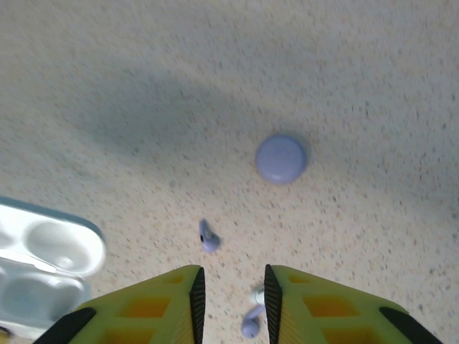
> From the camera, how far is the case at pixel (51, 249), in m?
0.107
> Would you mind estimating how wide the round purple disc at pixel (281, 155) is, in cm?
4.8
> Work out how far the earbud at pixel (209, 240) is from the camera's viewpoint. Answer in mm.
274
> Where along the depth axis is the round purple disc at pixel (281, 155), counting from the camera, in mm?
270
